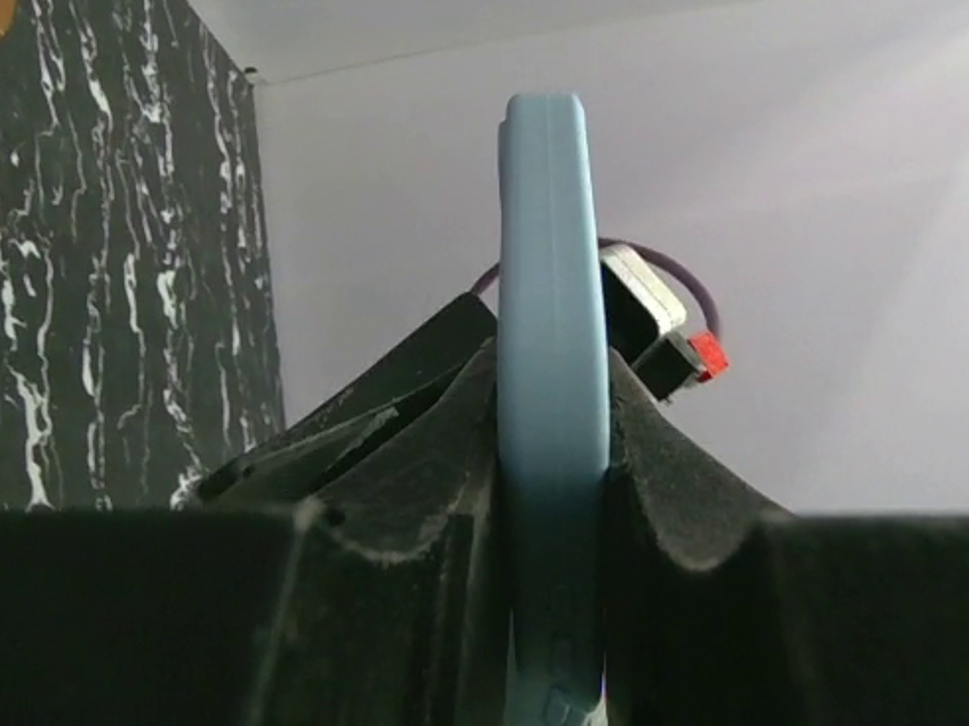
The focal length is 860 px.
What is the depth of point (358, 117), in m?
0.939
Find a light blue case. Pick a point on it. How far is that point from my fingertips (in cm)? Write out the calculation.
Where the fingertips would meet: at (553, 362), depth ≈ 14.9 cm
Light blue case: at (549, 346), depth ≈ 10.0 cm
Ahead = object depth - fingertip depth = 10.0 - 14.9 = -4.9 cm
Right of the fingertips ≈ 0.0 cm
Down from the fingertips ≈ -0.8 cm
Straight-line distance = √(ahead² + right² + down²) = √((-4.9)² + 0.0² + (-0.8)²) = 5.0 cm
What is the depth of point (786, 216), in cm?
88.5
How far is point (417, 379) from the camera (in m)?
0.274
